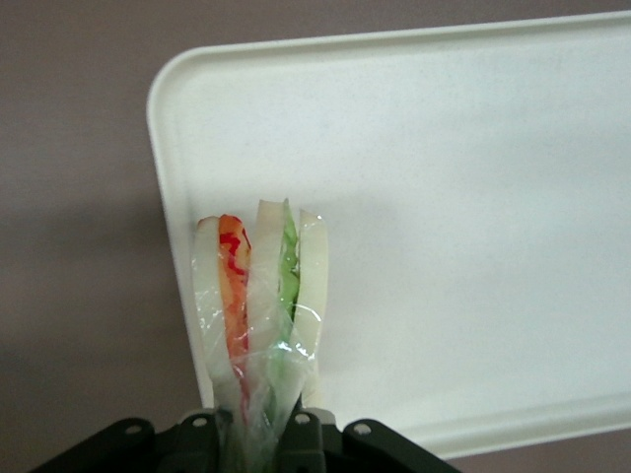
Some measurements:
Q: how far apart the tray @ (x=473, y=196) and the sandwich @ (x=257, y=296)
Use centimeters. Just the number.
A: 16.1
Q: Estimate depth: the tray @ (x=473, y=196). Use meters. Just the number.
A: 0.237
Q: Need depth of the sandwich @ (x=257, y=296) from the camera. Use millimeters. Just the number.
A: 137
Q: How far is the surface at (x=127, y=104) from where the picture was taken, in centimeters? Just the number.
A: 20.8
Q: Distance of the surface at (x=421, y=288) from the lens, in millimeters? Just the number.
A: 245
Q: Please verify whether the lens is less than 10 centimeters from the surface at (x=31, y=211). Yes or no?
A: No
